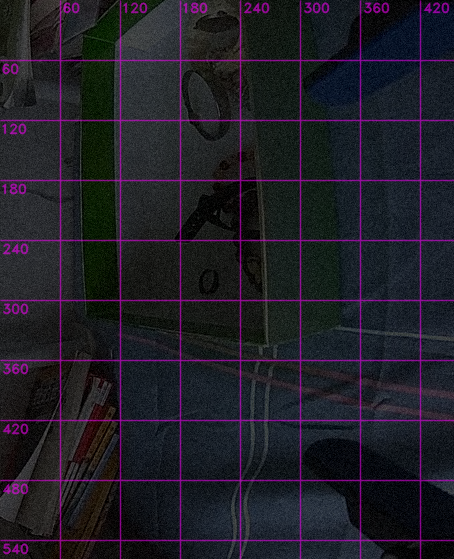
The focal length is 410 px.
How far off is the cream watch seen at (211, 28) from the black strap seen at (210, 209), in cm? 14.5 cm.
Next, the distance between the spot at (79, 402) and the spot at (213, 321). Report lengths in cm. 21.2 cm.
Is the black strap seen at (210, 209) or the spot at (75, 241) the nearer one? The black strap seen at (210, 209).
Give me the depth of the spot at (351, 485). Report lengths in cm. 8.4 cm.
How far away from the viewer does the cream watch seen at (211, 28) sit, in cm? 27.8 cm.
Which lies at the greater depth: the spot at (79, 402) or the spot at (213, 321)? The spot at (79, 402).
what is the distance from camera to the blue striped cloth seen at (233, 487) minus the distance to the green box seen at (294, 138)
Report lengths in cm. 10.3 cm.
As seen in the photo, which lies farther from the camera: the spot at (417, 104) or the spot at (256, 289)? The spot at (256, 289).
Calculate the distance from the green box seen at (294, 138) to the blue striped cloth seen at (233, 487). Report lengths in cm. 27.3 cm.
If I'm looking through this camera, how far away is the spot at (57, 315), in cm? 55.2 cm.
